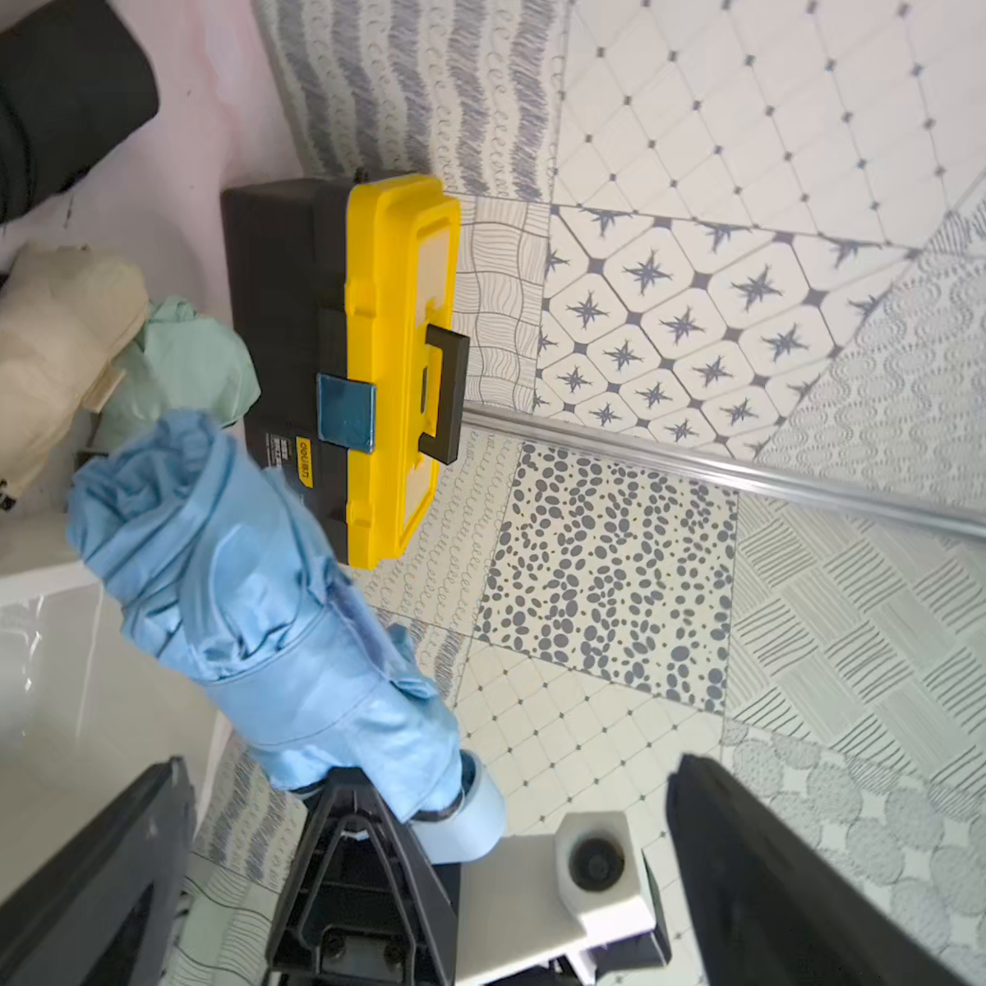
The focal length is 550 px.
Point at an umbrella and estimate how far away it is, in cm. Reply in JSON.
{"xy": [251, 597], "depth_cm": 13.7}
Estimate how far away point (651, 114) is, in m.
0.478
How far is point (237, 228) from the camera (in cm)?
48.5
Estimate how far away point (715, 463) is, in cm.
85.7
